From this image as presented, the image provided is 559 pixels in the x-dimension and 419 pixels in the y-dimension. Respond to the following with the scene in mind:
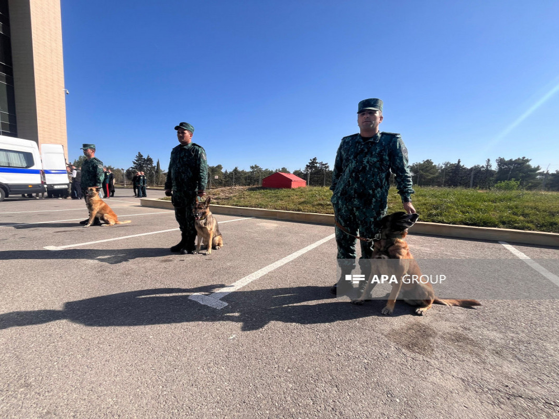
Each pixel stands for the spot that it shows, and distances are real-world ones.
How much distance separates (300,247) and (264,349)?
2933 millimetres

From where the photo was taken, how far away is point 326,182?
2609 centimetres

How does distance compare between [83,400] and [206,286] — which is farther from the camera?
[206,286]

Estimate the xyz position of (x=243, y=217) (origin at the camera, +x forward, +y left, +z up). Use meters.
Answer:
(8.06, 1.28, -0.28)

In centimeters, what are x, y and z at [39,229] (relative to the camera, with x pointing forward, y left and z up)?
(513, 561, -46)

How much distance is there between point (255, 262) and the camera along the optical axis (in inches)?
146

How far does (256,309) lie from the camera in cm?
234

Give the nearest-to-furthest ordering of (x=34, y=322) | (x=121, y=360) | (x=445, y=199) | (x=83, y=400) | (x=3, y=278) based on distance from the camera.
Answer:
1. (x=83, y=400)
2. (x=121, y=360)
3. (x=34, y=322)
4. (x=3, y=278)
5. (x=445, y=199)

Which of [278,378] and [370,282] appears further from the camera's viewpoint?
[370,282]

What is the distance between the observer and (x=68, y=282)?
8.75 feet

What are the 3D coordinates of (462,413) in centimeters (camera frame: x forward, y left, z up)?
(136, -101, -114)

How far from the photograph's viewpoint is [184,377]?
1473mm

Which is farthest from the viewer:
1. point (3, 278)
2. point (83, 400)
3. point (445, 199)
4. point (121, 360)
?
point (445, 199)

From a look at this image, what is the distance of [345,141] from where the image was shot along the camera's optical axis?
273 centimetres

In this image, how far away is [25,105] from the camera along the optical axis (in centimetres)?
1927

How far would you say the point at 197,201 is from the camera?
407 cm

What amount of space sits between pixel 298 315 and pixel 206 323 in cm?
87

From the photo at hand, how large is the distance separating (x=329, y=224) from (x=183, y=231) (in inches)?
172

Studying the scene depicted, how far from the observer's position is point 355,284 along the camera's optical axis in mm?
2904

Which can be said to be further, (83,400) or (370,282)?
(370,282)

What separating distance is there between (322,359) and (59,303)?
256 cm

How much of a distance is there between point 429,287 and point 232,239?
12.0 feet

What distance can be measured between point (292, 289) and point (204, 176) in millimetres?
2389
